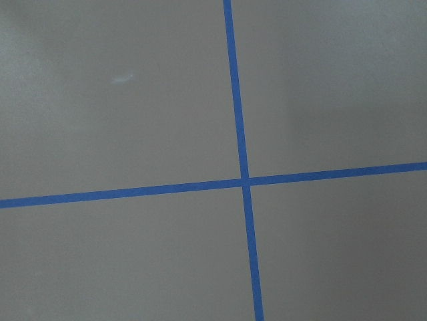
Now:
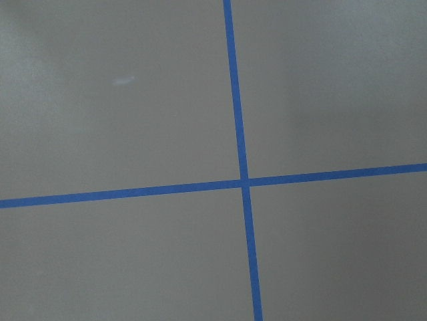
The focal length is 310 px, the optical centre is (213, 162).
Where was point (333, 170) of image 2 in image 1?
[335, 169]
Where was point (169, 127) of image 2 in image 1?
[169, 126]
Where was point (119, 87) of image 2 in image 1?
[117, 86]
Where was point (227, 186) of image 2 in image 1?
[228, 186]
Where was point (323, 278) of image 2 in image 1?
[325, 278]
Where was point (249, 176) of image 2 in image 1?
[250, 176]
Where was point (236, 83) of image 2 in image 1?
[236, 81]
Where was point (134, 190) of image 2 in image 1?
[133, 190]
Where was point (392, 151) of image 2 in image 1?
[394, 149]
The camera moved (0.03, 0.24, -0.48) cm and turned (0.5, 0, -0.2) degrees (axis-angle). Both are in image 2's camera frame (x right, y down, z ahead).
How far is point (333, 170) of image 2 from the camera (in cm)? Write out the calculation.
Match in image 1: (335, 169)
Lens distortion: small
With the camera's turn undone = (335, 169) rotated by (-0.5, 0, 0.2) degrees = (335, 172)
Shift in x = 335 - 333 = 2 px, too small to triangulate
Estimated depth ≈ 39.1 cm
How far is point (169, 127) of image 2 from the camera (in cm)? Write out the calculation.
Match in image 1: (169, 126)
Lens distortion: small
With the camera's turn undone = (169, 126) rotated by (-0.5, 0, 0.2) degrees = (169, 129)
Shift in y = 129 - 127 = 2 px, too small to triangulate
Estimated depth ≈ 39.2 cm
